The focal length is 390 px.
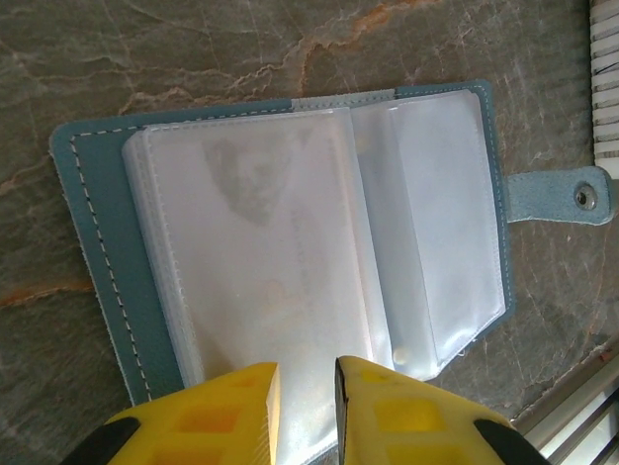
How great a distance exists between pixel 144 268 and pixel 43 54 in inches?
1.92

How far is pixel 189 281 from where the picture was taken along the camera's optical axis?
8.3 centimetres

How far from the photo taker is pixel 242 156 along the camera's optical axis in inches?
3.57

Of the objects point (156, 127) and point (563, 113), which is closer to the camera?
point (156, 127)

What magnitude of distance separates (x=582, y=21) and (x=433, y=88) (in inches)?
5.97

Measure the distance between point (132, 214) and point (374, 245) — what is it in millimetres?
68

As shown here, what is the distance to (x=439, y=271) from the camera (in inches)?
5.32

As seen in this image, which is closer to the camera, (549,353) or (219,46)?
(219,46)

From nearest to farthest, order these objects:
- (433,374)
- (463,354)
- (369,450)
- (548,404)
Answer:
(369,450) → (433,374) → (463,354) → (548,404)

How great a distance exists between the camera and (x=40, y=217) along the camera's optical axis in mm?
79

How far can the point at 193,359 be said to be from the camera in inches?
3.35

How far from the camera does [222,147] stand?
0.288ft

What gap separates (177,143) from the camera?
0.268 feet

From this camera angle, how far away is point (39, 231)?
7.9 centimetres

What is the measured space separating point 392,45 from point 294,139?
6.6 centimetres

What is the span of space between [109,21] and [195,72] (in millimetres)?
21

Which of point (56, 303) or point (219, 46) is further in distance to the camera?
point (219, 46)

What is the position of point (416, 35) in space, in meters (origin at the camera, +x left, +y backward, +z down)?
(-0.040, -0.145, -0.074)

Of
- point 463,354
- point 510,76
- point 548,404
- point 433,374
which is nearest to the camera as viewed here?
point 433,374

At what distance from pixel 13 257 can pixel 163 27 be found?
0.06 m

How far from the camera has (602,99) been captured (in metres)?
0.23

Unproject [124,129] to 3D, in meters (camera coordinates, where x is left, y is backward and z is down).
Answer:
(0.040, -0.083, -0.022)

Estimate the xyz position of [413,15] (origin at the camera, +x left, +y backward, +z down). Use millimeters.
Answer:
(-39, -144, -80)
